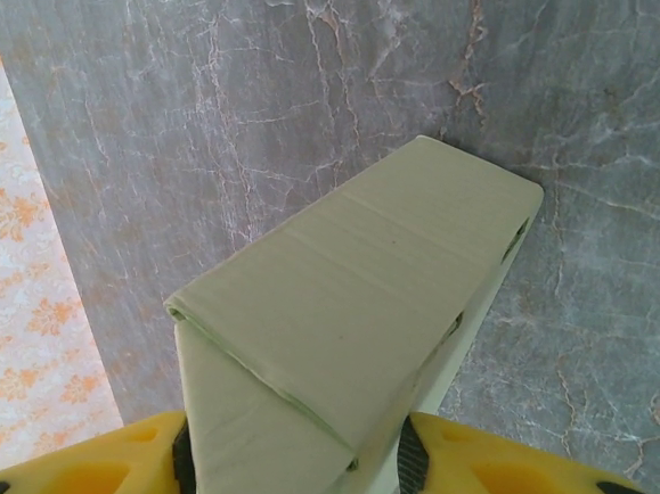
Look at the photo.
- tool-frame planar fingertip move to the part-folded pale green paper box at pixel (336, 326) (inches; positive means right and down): (0, -1)
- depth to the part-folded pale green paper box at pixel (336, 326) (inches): 3
